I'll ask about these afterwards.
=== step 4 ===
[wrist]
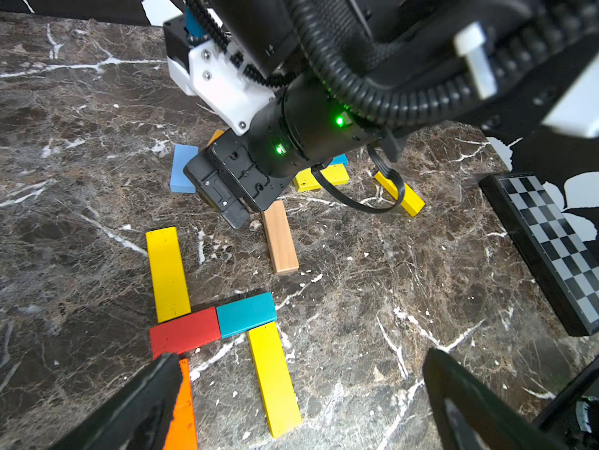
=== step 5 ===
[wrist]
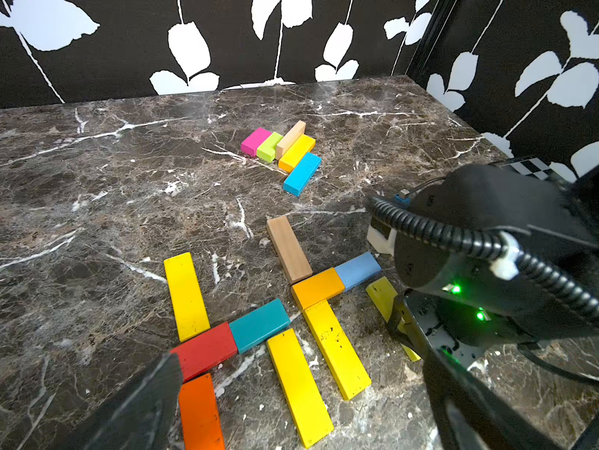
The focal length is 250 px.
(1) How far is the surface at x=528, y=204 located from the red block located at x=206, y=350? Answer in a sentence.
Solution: The distance separating the surface at x=528, y=204 and the red block located at x=206, y=350 is roughly 26.5 cm.
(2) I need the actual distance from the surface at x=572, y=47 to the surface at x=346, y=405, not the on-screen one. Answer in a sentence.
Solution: The surface at x=572, y=47 and the surface at x=346, y=405 are 75.2 cm apart.
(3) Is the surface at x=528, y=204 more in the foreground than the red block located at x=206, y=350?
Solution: Yes
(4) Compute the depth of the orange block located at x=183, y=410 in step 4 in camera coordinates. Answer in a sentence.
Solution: Along the camera's viewing axis, the orange block located at x=183, y=410 in step 4 is 22.1 cm out.
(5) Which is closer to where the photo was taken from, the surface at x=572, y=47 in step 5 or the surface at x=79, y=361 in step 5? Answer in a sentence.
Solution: Of the surface at x=572, y=47 in step 5 and the surface at x=79, y=361 in step 5, the shallower in depth is the surface at x=79, y=361 in step 5.
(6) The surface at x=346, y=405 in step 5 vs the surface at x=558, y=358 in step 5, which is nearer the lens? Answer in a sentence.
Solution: Looking at the surface at x=346, y=405 in step 5 and the surface at x=558, y=358 in step 5, what sits nearer the lens is the surface at x=346, y=405 in step 5.
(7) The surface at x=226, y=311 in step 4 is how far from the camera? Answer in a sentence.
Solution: The camera sees the surface at x=226, y=311 in step 4 at a depth of 26.2 cm.
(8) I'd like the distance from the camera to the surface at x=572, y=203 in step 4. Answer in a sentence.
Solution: The distance from the camera to the surface at x=572, y=203 in step 4 comes out to 55.6 cm.
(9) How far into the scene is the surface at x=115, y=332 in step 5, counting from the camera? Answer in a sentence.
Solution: The distance between the lens and the surface at x=115, y=332 in step 5 is 25.6 cm.
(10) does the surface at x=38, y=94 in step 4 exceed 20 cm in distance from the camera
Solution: Yes
